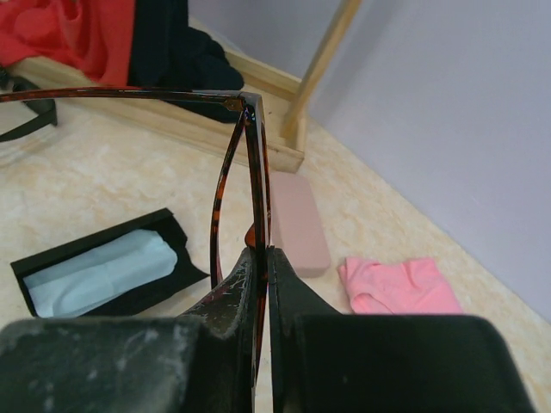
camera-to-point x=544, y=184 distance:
511 mm
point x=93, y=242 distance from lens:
344 mm
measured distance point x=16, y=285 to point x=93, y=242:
77 mm
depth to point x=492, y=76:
489 mm
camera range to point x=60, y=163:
416 mm
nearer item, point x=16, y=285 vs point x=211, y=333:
point x=211, y=333
